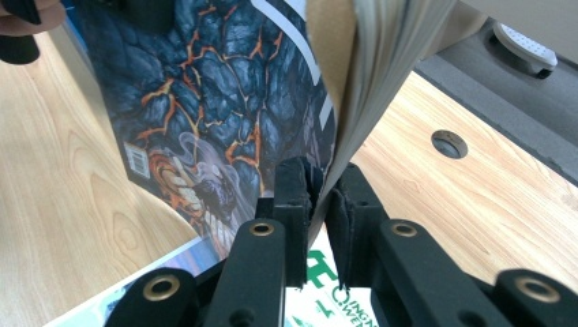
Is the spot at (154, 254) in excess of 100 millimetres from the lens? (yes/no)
yes

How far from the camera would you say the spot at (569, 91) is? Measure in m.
Roughly 1.539 metres from the viewpoint.

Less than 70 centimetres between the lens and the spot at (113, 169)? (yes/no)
yes

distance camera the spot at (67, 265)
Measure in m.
Approximately 0.256 metres.

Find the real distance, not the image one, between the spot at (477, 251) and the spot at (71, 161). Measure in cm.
44.1 centimetres or so.

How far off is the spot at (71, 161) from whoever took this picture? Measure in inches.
Estimated at 12.4 inches.

